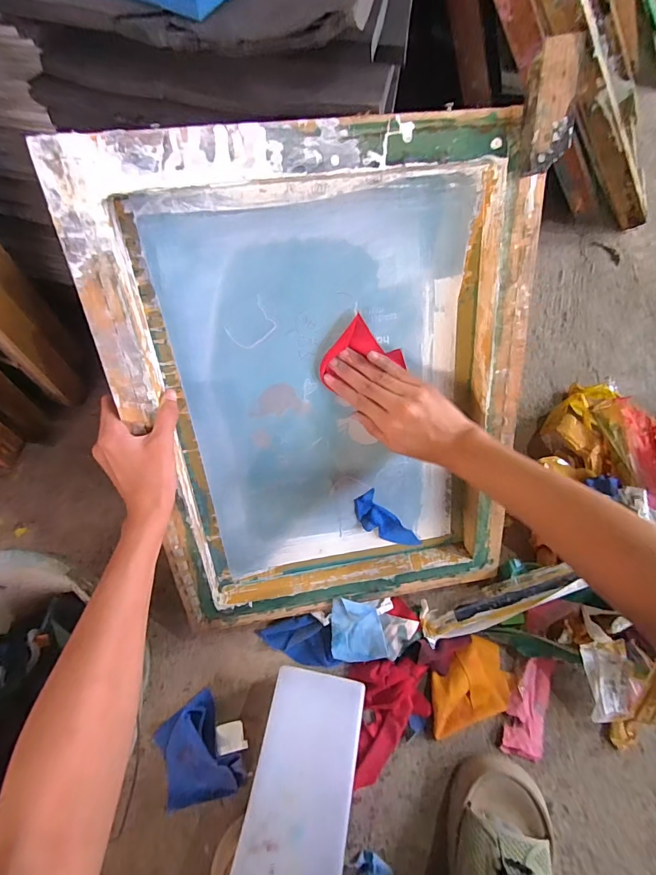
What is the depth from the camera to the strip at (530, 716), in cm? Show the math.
Edges: (537, 658), (520, 758)
Real size across the view ≈ 11.9 cm
Apparent size = sqrt((537 - 520)^2 + (758 - 658)^2) = 101 px
Focal length ≈ 410 px
Distance from the camera = focal length * real size / apparent size = 410 * 11.9 / 101 = 48.3 cm
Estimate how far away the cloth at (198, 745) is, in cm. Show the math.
Edges: (202, 689), (232, 795)
Real size across the view ≈ 11.9 cm
Apparent size = sqrt((232 - 202)^2 + (795 - 689)^2) = 110 px
Distance from the camera = focal length * real size / apparent size = 410 * 11.9 / 110 = 44.4 cm
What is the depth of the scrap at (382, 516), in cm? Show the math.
Edges: (365, 492), (415, 546)
Real size across the view ≈ 8.8 cm
Apparent size = sqrt((415 - 365)^2 + (546 - 492)^2) = 74 px
Distance from the camera = focal length * real size / apparent size = 410 * 8.8 / 74 = 48.8 cm
